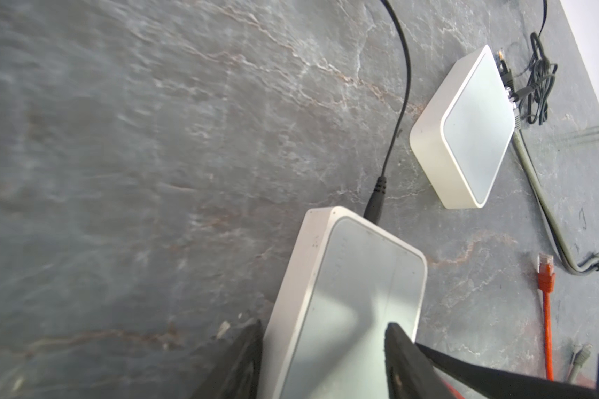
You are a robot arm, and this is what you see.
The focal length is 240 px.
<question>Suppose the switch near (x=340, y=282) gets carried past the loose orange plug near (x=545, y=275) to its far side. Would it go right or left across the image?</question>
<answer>right</answer>
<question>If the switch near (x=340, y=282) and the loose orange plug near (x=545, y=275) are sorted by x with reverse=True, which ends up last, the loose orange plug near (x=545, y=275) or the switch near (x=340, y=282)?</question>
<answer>the switch</answer>
